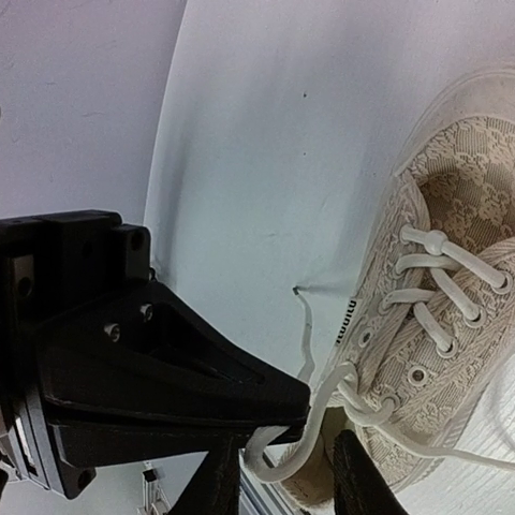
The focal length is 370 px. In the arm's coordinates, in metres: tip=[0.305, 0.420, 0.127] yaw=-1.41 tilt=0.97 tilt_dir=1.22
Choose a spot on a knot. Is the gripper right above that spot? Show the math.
Knot: pixel (435, 238)
Going straight down, the gripper lands at: (418, 384)
Error right in the picture ≈ 0.002 m
Error up in the picture ≈ 0.055 m
Picture right, in the arm's axes = (cos(yaw), sin(yaw)) = (cos(-1.41), sin(-1.41)) = (0.160, -0.987)
Picture up, in the arm's axes = (-sin(yaw), cos(yaw)) = (0.987, 0.160)
Move = error right * picture right + error up * picture up = 0.002 * (0.160, -0.987) + 0.055 * (0.987, 0.160) = (0.055, 0.007) m
New position = tip + move = (0.305, 0.420) + (0.055, 0.007) = (0.360, 0.427) m
Distance to move = sqrt(0.055^2 + 0.007^2) = 0.055 m
Lined up (within 0.02 m)? 0.055 >= 0.02, so no
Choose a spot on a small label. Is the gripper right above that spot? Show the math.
Small label: pixel (353, 303)
Going straight down, the gripper lands at: (418, 384)
Error right in the picture ≈ -0.042 m
Error up in the picture ≈ 0.026 m
Picture right, in the arm's axes = (cos(yaw), sin(yaw)) = (cos(-1.41), sin(-1.41)) = (0.160, -0.987)
Picture up, in the arm's axes = (-sin(yaw), cos(yaw)) = (0.987, 0.160)
Move = error right * picture right + error up * picture up = -0.042 * (0.160, -0.987) + 0.026 * (0.987, 0.160) = (0.019, 0.046) m
New position = tip + move = (0.305, 0.420) + (0.019, 0.046) = (0.324, 0.466) m
Distance to move = sqrt(0.019^2 + 0.046^2) = 0.050 m
Lined up (within 0.02 m)? 0.050 >= 0.02, so no
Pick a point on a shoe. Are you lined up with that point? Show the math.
Shoe: pixel (486, 227)
Going straight down, the gripper lands at: (418, 384)
Error right in the picture ≈ 0.013 m
Error up in the picture ≈ 0.061 m
Picture right, in the arm's axes = (cos(yaw), sin(yaw)) = (cos(-1.41), sin(-1.41)) = (0.160, -0.987)
Picture up, in the arm's axes = (-sin(yaw), cos(yaw)) = (0.987, 0.160)
Move = error right * picture right + error up * picture up = 0.013 * (0.160, -0.987) + 0.061 * (0.987, 0.160) = (0.062, -0.003) m
New position = tip + move = (0.305, 0.420) + (0.062, -0.003) = (0.367, 0.417) m
Distance to move = sqrt(0.062^2 + (-0.003)^2) = 0.062 m
Lined up (within 0.02 m)? 0.062 >= 0.02, so no
